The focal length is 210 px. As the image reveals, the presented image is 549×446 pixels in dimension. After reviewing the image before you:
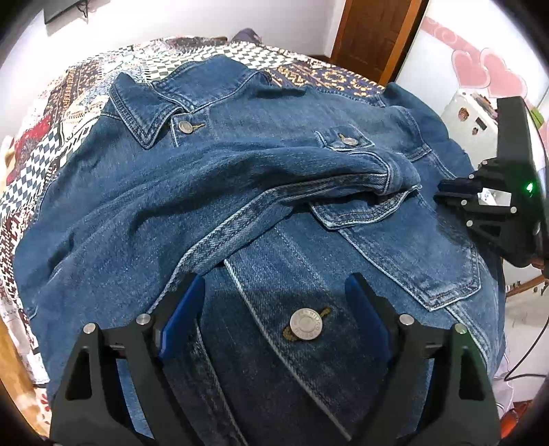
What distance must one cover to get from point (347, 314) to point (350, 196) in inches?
3.72

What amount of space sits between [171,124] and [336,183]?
6.44 inches

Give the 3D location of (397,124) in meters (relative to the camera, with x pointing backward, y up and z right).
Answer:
(-0.207, 0.120, 0.152)

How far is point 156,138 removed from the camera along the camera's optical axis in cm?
17.0

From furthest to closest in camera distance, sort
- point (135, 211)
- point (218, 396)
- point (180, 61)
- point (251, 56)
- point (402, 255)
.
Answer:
1. point (251, 56)
2. point (180, 61)
3. point (402, 255)
4. point (135, 211)
5. point (218, 396)

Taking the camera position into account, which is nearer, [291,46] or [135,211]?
[135,211]

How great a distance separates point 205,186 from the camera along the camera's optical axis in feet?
0.355

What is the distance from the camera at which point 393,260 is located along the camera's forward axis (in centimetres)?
12.2

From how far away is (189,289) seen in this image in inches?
3.48

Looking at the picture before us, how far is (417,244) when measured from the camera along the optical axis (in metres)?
0.131

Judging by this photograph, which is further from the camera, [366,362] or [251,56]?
[251,56]

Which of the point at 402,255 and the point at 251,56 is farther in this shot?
the point at 251,56

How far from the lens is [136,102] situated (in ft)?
0.504

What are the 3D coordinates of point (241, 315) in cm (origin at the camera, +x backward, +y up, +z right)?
(-9.4, -4.5, -1.6)

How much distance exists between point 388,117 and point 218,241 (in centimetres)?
24.1

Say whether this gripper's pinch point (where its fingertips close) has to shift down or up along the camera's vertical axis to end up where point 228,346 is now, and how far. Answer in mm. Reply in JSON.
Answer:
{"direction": "down", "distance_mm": 24}

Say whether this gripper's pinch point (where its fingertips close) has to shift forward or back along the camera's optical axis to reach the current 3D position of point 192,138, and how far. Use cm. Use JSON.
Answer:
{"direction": "forward", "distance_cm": 5.1}

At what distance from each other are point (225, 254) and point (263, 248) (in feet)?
0.069

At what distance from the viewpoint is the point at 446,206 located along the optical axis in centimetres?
15.9

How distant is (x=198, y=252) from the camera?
4.19 inches

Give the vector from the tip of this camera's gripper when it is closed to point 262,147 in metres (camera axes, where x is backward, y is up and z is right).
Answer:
(-0.051, 0.102, -0.010)

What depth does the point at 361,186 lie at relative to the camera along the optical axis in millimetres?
141

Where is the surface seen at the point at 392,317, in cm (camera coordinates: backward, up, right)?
(-7.0, -3.9, 4.8)

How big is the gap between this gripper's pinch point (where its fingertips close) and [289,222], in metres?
0.037

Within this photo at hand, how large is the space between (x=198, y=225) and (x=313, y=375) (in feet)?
0.311

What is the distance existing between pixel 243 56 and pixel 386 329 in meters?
0.454

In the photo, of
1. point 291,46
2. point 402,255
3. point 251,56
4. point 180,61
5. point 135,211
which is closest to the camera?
point 135,211
